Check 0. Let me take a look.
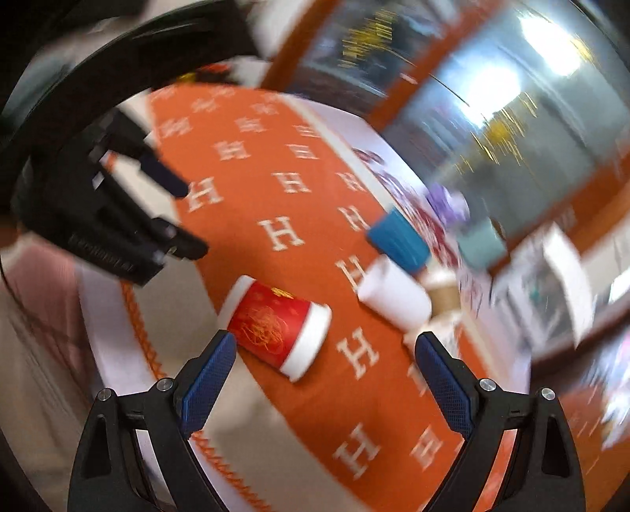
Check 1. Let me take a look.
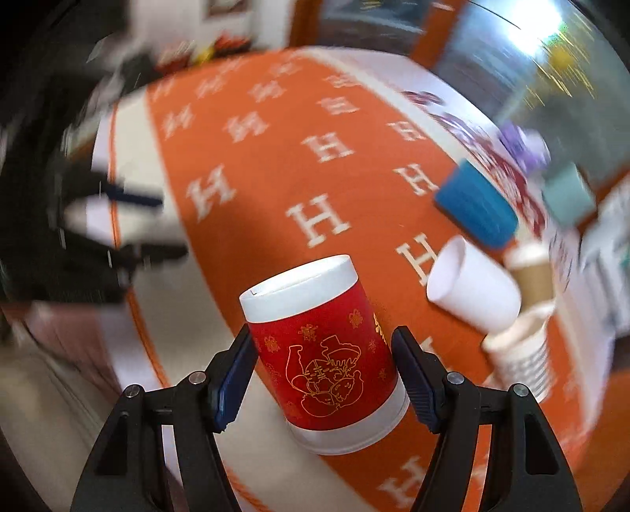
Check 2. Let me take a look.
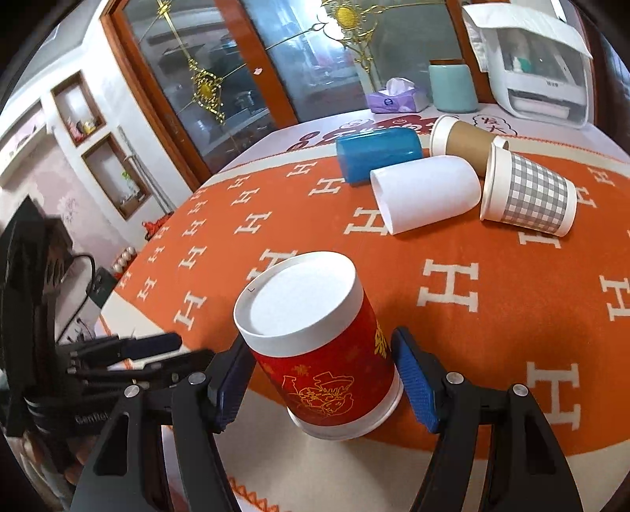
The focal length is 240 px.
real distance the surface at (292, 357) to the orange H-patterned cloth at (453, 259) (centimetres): 15.4
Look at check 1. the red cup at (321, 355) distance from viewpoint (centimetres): 8.6
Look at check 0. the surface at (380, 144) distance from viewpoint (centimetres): 70.6
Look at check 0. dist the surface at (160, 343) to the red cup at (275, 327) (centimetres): 10.4
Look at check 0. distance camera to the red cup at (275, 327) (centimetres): 18.0
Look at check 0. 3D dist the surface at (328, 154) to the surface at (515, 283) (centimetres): 55.5
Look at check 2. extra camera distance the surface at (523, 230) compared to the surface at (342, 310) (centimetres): 8.0
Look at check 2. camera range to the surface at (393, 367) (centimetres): 11.1
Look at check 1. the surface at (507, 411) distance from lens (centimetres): 5.5
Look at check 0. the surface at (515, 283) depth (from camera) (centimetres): 47.6
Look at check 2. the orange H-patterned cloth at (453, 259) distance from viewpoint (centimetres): 17.7
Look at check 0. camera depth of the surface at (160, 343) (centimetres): 16.5
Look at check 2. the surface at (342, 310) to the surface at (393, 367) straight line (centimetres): 5.2
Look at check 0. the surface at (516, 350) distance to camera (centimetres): 51.3
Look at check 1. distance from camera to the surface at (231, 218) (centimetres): 20.5
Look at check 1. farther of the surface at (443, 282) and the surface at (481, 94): surface at (481, 94)
